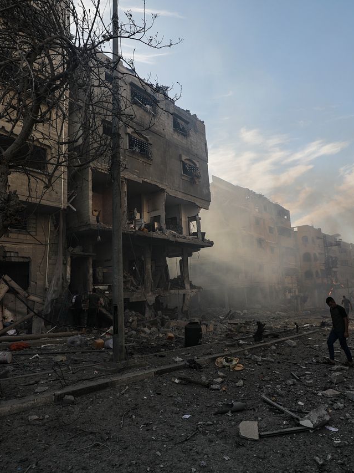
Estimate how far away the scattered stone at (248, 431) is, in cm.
389.6
